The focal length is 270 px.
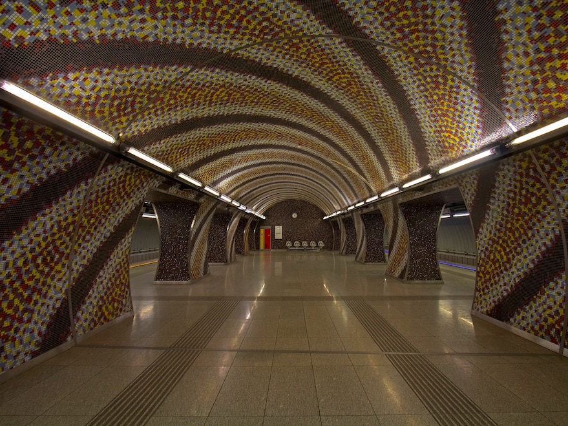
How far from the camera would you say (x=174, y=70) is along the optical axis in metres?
4.21

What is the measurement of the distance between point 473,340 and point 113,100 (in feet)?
23.3

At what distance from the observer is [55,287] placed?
4.66 m

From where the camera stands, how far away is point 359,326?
5.58 metres

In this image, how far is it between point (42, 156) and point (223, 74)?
2.88m

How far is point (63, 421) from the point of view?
9.62ft

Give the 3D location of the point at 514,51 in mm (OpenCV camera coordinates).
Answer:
(2778, -1946, 3154)

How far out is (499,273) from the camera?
5480 millimetres

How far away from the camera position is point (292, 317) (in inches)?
247

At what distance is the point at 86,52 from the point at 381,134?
5752mm

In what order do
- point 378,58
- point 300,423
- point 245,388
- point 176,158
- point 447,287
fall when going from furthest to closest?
1. point 447,287
2. point 176,158
3. point 378,58
4. point 245,388
5. point 300,423

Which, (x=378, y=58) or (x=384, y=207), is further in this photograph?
(x=384, y=207)

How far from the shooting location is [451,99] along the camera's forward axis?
14.4ft

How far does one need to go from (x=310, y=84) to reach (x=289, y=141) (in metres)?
4.57

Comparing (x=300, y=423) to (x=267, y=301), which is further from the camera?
(x=267, y=301)

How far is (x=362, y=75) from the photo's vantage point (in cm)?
466

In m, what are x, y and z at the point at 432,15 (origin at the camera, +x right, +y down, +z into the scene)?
(1.78, -2.35, 3.17)

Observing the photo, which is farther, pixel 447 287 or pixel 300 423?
pixel 447 287

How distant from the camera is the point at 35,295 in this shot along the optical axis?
4.30 m

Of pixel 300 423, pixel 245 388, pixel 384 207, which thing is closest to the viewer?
pixel 300 423

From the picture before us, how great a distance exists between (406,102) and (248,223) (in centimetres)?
1978

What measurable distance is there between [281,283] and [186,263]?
3.71m

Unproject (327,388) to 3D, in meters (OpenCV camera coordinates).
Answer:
(0.54, 2.16, 3.33)
